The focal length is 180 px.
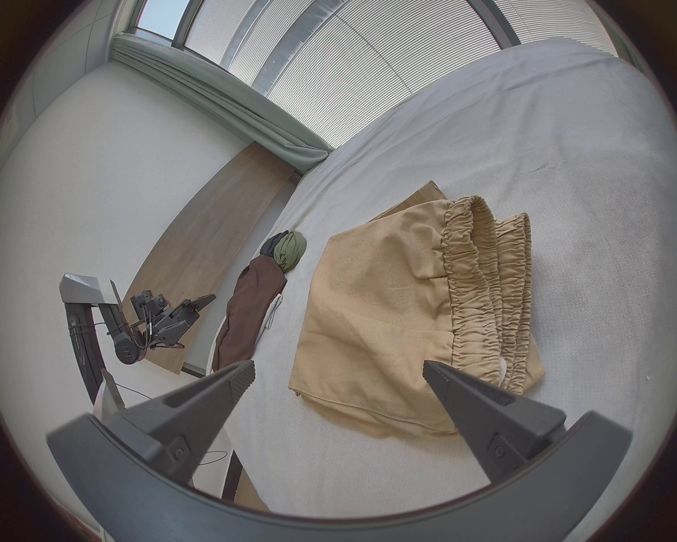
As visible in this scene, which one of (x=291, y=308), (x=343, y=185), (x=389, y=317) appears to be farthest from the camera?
(x=343, y=185)

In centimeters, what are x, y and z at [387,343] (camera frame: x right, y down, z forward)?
(3.7, 5.5, 13.0)

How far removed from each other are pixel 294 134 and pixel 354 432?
4.654 ft

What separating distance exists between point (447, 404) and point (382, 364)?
0.201 feet

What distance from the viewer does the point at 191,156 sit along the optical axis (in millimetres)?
826

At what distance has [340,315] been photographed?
0.563 feet

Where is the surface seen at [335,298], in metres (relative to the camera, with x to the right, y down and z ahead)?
(-0.003, 0.032, 0.215)

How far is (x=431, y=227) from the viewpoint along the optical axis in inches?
5.98

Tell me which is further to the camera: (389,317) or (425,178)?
(425,178)

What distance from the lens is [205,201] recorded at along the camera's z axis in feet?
2.78

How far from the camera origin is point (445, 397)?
6.4 centimetres

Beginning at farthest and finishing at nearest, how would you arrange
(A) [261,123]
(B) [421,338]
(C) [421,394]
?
(A) [261,123]
(B) [421,338]
(C) [421,394]

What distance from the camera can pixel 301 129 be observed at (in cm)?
100.3

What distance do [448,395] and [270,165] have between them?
4.784 ft

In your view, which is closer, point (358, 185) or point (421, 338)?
point (421, 338)

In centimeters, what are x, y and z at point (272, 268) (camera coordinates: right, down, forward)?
(-18.7, -1.0, 50.4)

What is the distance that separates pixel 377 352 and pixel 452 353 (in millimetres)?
52

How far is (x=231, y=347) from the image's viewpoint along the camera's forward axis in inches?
16.55

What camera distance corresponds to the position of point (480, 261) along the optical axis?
0.11 meters

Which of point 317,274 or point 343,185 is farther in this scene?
point 343,185

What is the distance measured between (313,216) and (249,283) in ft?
0.92

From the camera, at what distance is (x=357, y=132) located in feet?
3.32
